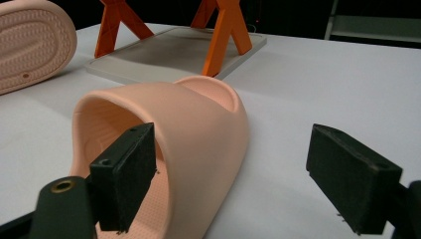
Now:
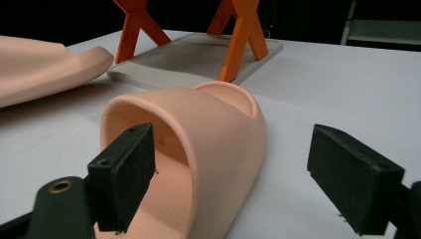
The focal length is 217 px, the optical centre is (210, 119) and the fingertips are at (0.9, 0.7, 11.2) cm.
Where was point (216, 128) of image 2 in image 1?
[195, 124]
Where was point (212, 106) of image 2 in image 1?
[192, 101]
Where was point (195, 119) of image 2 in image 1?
[172, 116]
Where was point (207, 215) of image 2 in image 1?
[185, 213]
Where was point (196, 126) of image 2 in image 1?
[173, 123]
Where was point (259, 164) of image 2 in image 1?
[241, 159]
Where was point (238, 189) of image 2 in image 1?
[219, 185]
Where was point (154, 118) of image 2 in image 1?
[128, 114]
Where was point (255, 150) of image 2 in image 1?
[237, 146]
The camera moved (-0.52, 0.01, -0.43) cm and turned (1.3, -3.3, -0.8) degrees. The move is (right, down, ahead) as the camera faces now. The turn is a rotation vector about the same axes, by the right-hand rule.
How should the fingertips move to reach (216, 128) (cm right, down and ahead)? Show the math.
In image 1: (195, 124)
Lens distortion: small
With the camera's turn undone = (195, 124) rotated by (-1.3, 3.3, 0.8) degrees = (207, 129)
Parallax in x = 207 − 216 = -9 px, too small to triangulate
Estimated depth ≈ 13.6 cm
Right of the camera = (x − centre x) × depth ÷ focal length = (216 − 210) × 13.6 ÷ 217 = 0.4 cm
Down from the camera = (y − centre y) × depth ÷ focal length = (128 − 119) × 13.6 ÷ 217 = 0.6 cm
Offset = (right, down, depth) − fingertips = (0.4, 0.6, 13.6) − (0.9, 0.7, 11.2) = (-0.5, -0.1, 2.4) cm
Would the fingertips close on that exact spot? no
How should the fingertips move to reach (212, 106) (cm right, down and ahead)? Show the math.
In image 1: (192, 101)
Lens distortion: small
With the camera's turn undone = (192, 101) rotated by (-1.3, 3.3, 0.8) degrees = (205, 106)
Parallax in x = 205 − 212 = -7 px, too small to triangulate
Estimated depth ≈ 15.1 cm
Right of the camera = (x − centre x) × depth ÷ focal length = (212 − 210) × 15.1 ÷ 217 = 0.1 cm
Down from the camera = (y − centre y) × depth ÷ focal length = (106 − 119) × 15.1 ÷ 217 = -0.9 cm
Offset = (right, down, depth) − fingertips = (0.1, -0.9, 15.1) − (0.9, 0.7, 11.2) = (-0.8, -1.6, 3.9) cm
Would the fingertips close on that exact spot? no
